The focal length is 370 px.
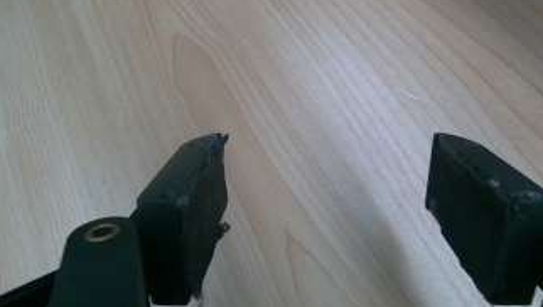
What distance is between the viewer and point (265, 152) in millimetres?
168

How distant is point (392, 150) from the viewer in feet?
0.513

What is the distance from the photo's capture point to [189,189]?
7.3 cm

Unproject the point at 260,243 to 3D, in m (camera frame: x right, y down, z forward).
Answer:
(-0.004, 0.037, 0.154)

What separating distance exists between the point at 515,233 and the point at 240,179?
0.117 meters

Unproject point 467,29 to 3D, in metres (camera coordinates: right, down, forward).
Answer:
(0.096, -0.060, 0.169)

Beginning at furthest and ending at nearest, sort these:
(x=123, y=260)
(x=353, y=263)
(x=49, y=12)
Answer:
(x=49, y=12) > (x=353, y=263) > (x=123, y=260)

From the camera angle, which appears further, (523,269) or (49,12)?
(49,12)

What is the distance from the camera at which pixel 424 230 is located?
14.3 cm

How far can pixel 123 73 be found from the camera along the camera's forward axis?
0.202 m

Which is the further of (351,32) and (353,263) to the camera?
(351,32)

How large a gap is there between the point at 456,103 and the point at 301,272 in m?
0.100

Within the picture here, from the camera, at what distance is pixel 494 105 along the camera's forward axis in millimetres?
154

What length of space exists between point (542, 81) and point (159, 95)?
0.597ft

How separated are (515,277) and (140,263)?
0.069 meters

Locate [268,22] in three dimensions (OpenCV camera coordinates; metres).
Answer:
(-0.001, -0.070, 0.195)

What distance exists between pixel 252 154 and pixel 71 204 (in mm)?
89

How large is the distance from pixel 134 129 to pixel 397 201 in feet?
0.427

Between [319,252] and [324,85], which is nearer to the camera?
[319,252]

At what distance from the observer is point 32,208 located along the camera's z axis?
183mm

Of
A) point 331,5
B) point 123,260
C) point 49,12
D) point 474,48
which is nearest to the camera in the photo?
point 123,260

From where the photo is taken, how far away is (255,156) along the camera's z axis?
0.169m

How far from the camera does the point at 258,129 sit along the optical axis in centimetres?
17.3
